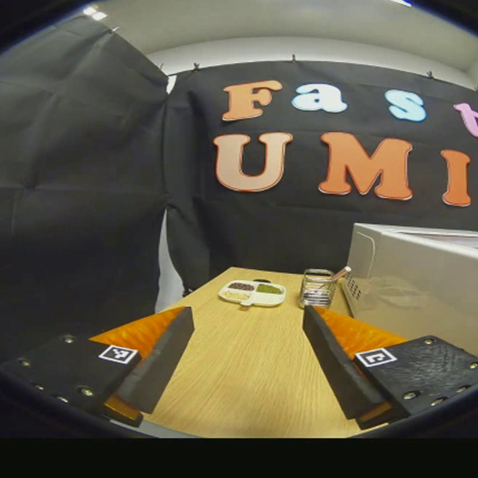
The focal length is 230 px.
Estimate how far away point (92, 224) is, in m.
0.688
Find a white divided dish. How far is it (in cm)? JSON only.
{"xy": [252, 291], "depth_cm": 63.3}
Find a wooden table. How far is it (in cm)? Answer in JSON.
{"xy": [252, 376], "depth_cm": 28.3}
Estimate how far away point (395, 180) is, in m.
0.782
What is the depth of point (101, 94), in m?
0.651
